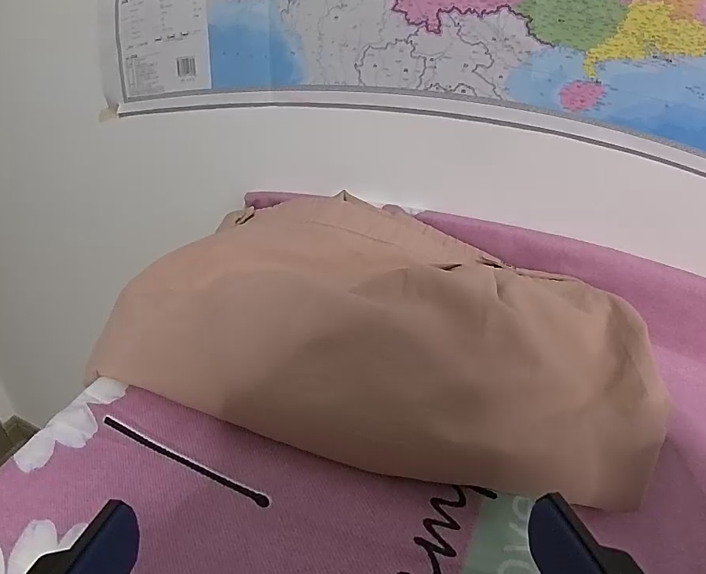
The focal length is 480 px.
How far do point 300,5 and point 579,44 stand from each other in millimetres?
253

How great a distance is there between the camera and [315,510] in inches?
8.45

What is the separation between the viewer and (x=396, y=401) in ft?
0.758

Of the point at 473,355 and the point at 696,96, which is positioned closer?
the point at 473,355

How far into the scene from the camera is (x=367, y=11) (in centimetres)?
39.3

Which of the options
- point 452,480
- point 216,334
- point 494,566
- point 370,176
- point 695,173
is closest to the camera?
point 494,566

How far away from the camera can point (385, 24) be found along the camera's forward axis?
0.393 meters

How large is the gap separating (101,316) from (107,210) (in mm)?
204

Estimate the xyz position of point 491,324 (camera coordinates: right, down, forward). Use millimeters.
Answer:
(79, 20, 267)

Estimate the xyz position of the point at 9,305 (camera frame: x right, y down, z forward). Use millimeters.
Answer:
(-721, 8, 832)

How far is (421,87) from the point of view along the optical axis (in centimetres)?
41.0

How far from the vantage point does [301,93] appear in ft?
1.481

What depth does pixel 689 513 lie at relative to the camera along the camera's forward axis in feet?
0.670

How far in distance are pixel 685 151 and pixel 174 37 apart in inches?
20.42

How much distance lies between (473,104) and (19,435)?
139.5cm

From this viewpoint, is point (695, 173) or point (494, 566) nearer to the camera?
point (494, 566)

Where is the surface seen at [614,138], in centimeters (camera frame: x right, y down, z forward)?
(22.5, -13.7, 36.3)

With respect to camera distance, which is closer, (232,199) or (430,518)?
(430,518)

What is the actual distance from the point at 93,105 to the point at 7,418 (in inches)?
39.73

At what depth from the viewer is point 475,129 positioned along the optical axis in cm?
41.0

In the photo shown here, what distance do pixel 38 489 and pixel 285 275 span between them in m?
0.212

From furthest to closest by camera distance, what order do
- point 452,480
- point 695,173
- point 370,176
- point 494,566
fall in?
point 370,176, point 695,173, point 452,480, point 494,566

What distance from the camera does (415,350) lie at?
0.256 meters
